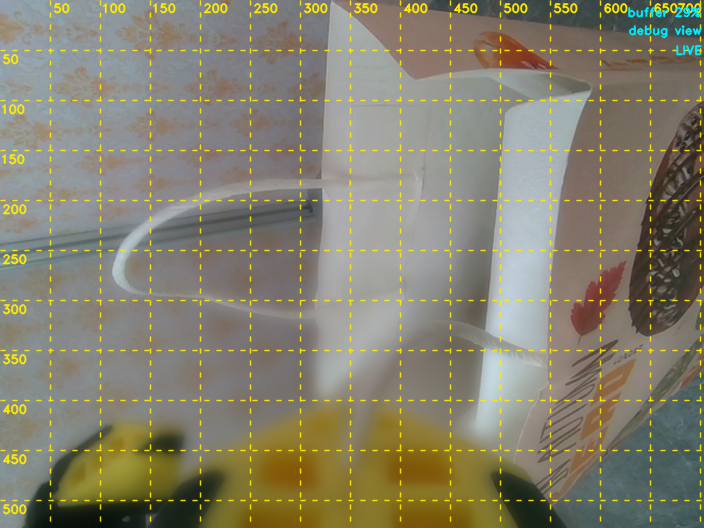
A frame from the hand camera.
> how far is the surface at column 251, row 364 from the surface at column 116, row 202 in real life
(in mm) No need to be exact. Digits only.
348
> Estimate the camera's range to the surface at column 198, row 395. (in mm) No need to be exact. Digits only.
716
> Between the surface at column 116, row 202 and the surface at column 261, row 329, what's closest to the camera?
surface at column 116, row 202
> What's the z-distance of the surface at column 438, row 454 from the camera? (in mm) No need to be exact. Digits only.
70
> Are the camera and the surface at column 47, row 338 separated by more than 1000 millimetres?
no
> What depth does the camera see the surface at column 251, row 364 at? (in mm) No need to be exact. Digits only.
770
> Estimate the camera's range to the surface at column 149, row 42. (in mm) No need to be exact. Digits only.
402
